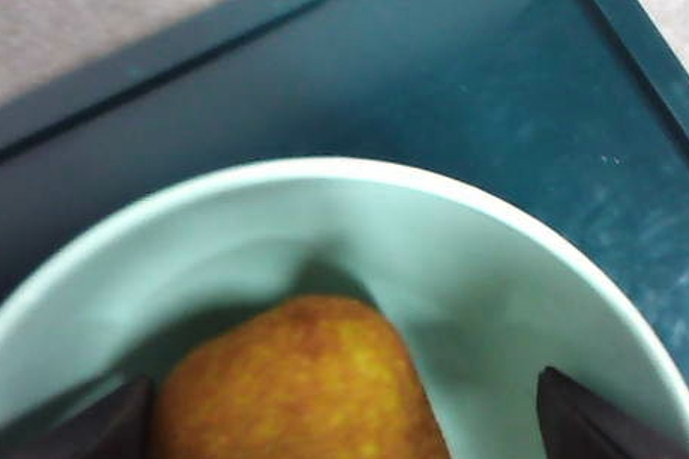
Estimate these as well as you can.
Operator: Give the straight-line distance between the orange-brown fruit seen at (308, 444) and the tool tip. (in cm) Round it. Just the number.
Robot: 2
